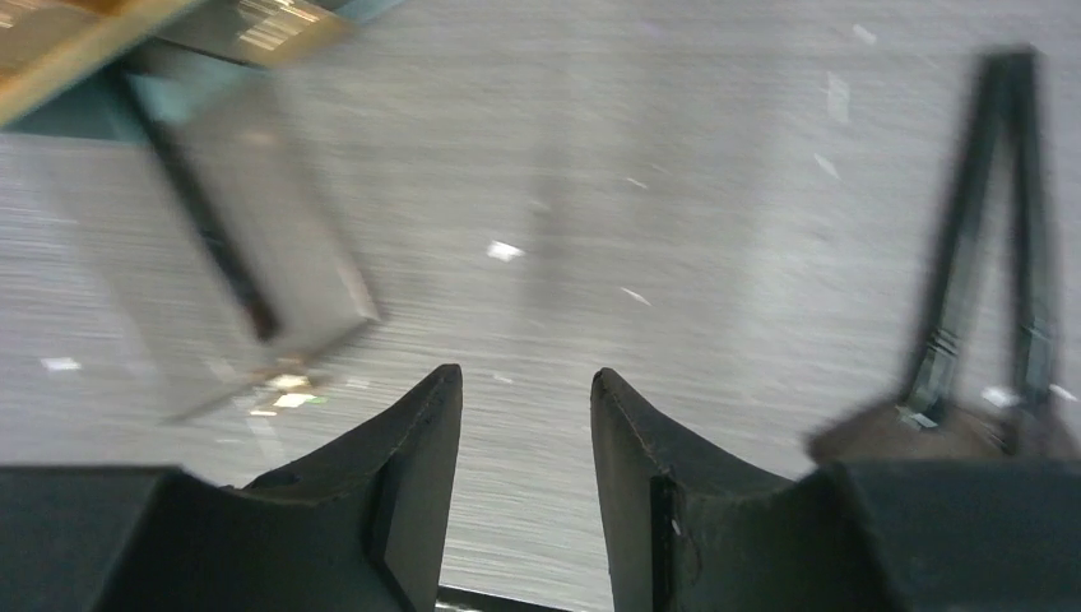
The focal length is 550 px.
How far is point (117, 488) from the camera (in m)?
0.033
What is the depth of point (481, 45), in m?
0.242
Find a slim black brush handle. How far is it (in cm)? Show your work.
Location: (947, 313)
Endpoints: (919, 423), (1008, 58)
Span in the image = sqrt((1008 - 919)^2 + (423 - 58)^2) = 376 px
True span ≈ 15.1 cm
Distance from the camera = focal length * true span / span in the image = 550 * 15.1 / 376 = 22.1 cm
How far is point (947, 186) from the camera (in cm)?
22.1
